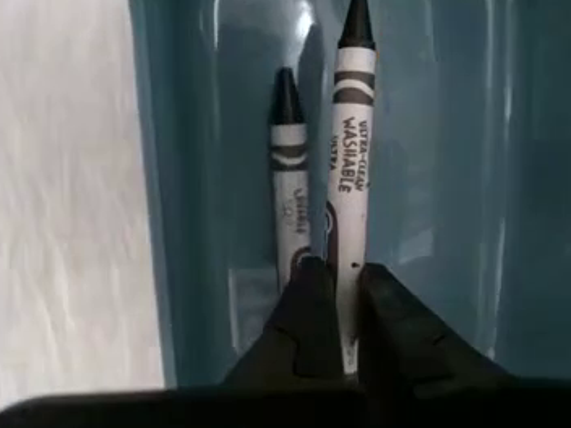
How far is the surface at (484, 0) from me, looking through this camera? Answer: The surface at (484, 0) sits about 5.1 inches away.
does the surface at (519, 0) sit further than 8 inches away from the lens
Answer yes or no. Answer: No.
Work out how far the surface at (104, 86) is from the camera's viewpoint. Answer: The depth is 5.1 inches.
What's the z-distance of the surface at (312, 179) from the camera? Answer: 5.4 inches.
